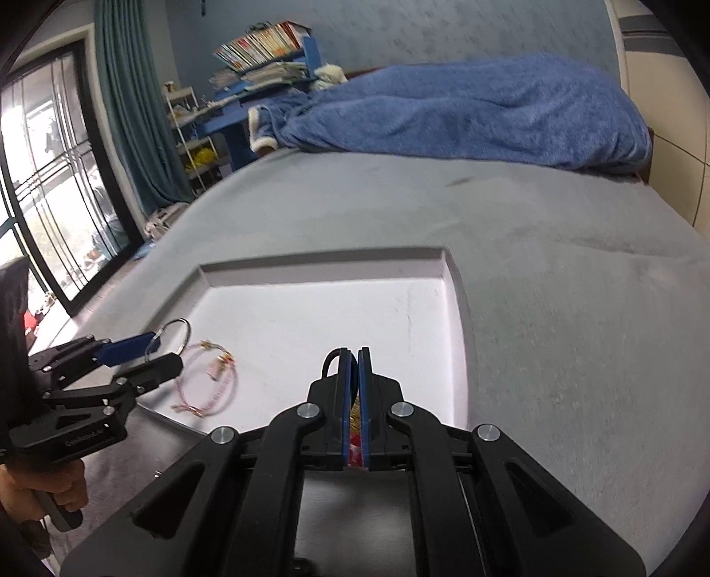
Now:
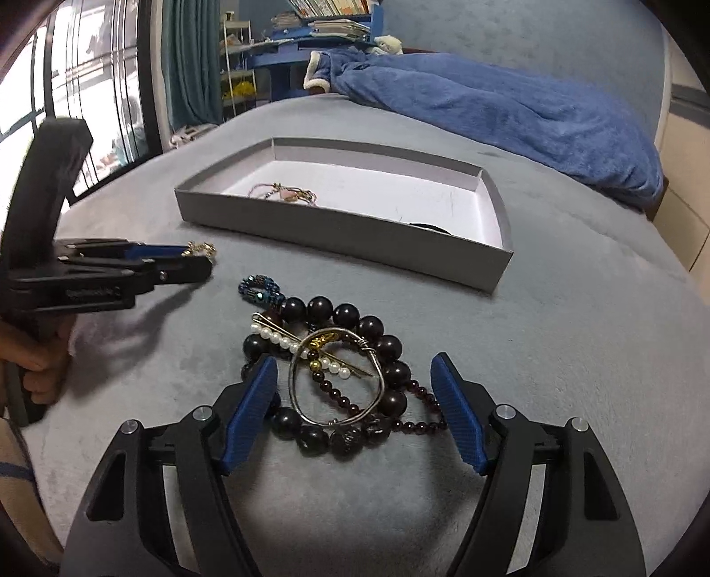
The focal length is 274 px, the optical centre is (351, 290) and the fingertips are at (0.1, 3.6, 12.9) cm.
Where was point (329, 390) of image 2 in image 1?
out of view
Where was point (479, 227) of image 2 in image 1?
[448, 357]
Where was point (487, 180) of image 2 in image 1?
[452, 267]
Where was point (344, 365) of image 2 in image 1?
out of view
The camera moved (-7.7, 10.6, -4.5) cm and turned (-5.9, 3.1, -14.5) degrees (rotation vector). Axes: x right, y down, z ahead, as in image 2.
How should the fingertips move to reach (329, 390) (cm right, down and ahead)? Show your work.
In image 1: out of view, so can't triangulate
Depth by eye ~ 11.9 cm
Right of the camera ~ -1.0 cm
Down from the camera ~ 4.6 cm
From the fingertips = (right, down, depth) - fingertips = (-1.0, 4.6, 11.9) - (0.1, 3.6, 12.9) = (-1.1, 1.0, -1.0) cm
Between the fingers? yes
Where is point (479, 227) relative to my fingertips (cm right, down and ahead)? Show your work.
In image 1: (448, 357)
Lens distortion: too large to triangulate
Depth by eye ~ 24.2 cm
Right of the camera ~ 12.6 cm
Down from the camera ~ -6.2 cm
From the fingertips = (right, down, depth) - fingertips = (12.6, -6.2, 24.2) - (0.1, 3.6, 12.9) = (12.5, -9.8, 11.3) cm
Between the fingers? no
